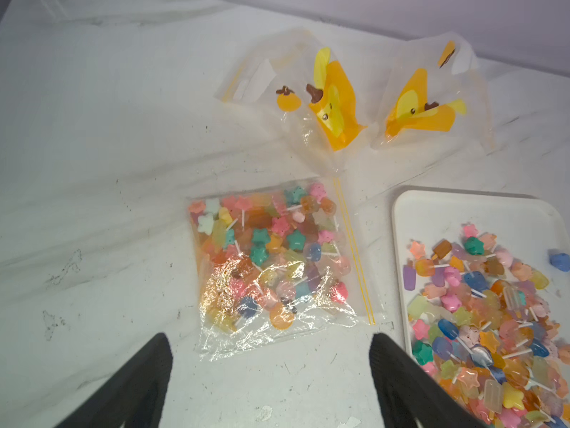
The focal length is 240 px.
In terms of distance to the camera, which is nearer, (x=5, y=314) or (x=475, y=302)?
(x=5, y=314)

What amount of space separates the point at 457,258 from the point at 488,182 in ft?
0.455

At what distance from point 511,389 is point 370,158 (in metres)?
0.294

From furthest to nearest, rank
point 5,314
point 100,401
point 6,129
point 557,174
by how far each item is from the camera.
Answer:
point 557,174 → point 6,129 → point 5,314 → point 100,401

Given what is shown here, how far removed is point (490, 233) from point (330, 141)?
26.0cm

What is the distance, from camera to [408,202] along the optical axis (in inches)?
13.54

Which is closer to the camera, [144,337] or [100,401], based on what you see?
[100,401]

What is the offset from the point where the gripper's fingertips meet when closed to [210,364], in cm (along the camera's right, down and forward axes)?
(-7.7, 10.2, 16.1)

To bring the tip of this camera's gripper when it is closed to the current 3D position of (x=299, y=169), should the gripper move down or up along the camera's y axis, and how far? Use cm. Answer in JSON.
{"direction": "up", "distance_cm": 10.7}

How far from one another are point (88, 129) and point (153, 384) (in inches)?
13.22

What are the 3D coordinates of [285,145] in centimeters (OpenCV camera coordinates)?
(0.0, -9.1, 33.6)

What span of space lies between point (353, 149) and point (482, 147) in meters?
0.218

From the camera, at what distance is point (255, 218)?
28.8cm

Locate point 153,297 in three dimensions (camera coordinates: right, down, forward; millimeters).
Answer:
(-147, 87, 263)

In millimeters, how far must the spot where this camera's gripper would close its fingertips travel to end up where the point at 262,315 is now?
188

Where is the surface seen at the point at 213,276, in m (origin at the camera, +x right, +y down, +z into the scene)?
(-0.080, 0.065, 0.265)

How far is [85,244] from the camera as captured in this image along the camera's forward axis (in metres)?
0.262

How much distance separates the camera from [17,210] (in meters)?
0.258

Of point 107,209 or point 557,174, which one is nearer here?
point 107,209

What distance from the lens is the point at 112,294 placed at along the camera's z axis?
256 mm

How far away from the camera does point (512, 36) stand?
0.443m

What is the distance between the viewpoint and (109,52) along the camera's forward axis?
0.323 metres

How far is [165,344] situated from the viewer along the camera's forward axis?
0.281 ft

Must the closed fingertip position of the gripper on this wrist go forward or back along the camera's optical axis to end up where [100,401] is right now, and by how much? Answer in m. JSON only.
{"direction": "back", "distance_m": 0.036}

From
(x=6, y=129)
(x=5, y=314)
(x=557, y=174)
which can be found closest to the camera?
(x=5, y=314)

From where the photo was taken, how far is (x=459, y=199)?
35.8cm

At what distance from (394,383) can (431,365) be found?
27.2cm
